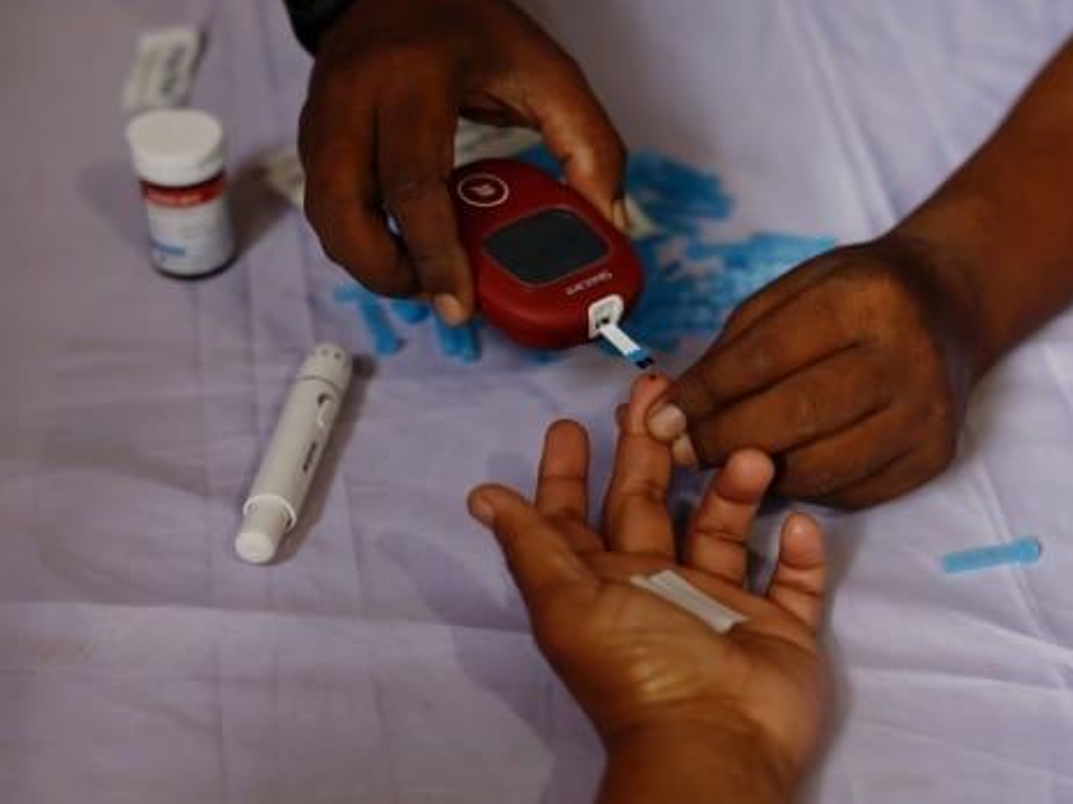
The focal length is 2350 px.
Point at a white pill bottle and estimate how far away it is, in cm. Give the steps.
Location: (184, 191)
Edge pixels: (168, 110), (200, 276)
Size in the image = √((200 - 168)² + (276 - 110)²) = 169 px
True size ≈ 6.8 cm
Distance from the camera = focal length · true size / size in the image = 2350 · 6.8 / 169 = 94.6 cm
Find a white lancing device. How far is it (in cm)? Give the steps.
Location: (293, 452)
Edge pixels: (249, 561), (334, 346)
Size in the image = √((334 - 249)² + (561 - 346)²) = 231 px
True size ≈ 8.6 cm
Distance from the camera = focal length · true size / size in the image = 2350 · 8.6 / 231 = 87.5 cm
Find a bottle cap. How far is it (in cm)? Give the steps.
Location: (177, 147)
Edge pixels: (126, 140), (223, 151)
Size in the image = √((223 - 126)² + (151 - 140)²) = 98 px
True size ≈ 3.9 cm
Distance from the camera = focal length · true size / size in the image = 2350 · 3.9 / 98 = 93.5 cm
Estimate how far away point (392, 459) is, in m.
0.895
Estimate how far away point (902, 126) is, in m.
1.069
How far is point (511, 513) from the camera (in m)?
0.815
